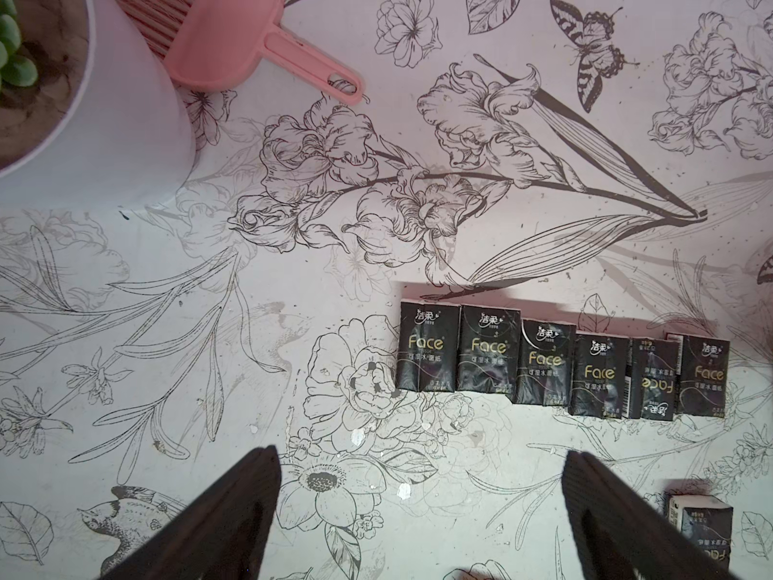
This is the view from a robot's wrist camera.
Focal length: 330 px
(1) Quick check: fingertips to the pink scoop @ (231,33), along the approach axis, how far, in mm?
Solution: About 235 millimetres.
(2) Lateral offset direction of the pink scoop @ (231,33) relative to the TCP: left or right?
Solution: Confirmed: left.
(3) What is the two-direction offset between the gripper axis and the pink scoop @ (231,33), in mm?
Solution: The gripper should go 146 millimetres to the left and 135 millimetres up.
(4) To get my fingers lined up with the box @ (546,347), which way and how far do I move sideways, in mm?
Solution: 94 millimetres to the right or so.
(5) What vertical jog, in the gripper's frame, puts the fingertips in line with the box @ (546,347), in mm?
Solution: The up/down offset of the box @ (546,347) from the tool axis, in the gripper's own frame, is 67 millimetres down.
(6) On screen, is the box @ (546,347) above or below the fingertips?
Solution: In the camera image, the box @ (546,347) is above the fingertips.
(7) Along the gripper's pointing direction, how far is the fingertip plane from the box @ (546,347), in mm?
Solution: 143 millimetres in the pointing direction.
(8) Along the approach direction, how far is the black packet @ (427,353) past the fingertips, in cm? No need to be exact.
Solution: Still 13 centimetres.
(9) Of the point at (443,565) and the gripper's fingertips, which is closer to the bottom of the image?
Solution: The point at (443,565) is nearer the bottom of the image than the gripper's fingertips.
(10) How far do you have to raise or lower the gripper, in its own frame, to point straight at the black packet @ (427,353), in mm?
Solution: Go 64 millimetres down.
